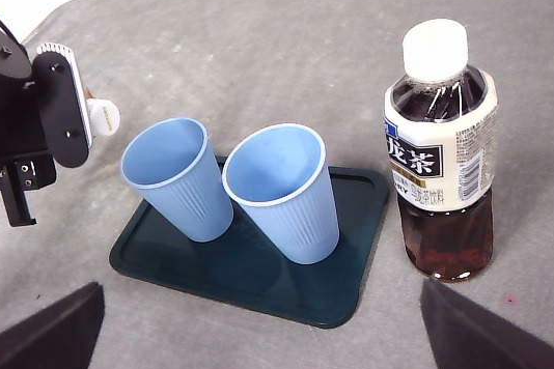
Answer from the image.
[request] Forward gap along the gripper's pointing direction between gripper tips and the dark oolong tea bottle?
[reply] 13.8 centimeters
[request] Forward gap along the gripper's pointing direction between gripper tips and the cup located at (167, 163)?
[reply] 32.7 centimeters
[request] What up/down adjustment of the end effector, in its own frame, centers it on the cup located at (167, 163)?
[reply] down 7.4 centimeters
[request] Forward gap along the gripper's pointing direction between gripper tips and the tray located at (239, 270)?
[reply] 27.1 centimeters
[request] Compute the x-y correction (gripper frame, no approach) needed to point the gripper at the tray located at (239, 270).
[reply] left 2.2 centimeters and down 16.0 centimeters
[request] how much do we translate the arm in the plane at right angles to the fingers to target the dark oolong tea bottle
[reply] right 9.3 centimeters and up 1.1 centimeters
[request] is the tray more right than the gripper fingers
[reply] no
